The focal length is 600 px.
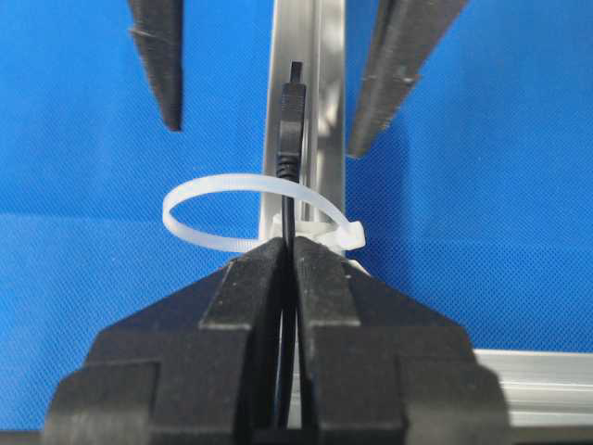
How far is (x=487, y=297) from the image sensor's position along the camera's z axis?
8.74 inches

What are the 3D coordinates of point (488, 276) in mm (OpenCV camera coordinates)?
(73, 17, 226)

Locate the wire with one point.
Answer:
(289, 130)

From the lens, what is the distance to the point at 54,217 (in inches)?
9.22

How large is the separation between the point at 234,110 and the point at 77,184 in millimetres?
72

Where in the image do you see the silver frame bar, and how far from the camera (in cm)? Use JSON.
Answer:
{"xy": [320, 83], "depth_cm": 23.3}

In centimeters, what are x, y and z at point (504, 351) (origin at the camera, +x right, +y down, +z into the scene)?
(6.6, 3.7, 18.7)

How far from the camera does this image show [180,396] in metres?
0.070

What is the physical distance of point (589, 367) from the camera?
186 mm

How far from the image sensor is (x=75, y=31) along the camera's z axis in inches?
10.79

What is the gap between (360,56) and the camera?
0.270m

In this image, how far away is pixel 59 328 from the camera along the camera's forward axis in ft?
0.707

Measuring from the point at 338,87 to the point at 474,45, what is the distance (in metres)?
0.082

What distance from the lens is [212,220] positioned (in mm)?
235

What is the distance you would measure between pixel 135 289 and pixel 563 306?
15.7cm

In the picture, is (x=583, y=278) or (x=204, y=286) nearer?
(x=204, y=286)

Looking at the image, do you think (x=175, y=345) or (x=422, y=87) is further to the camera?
(x=422, y=87)

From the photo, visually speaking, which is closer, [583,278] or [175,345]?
[175,345]

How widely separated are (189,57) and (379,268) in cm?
12.8
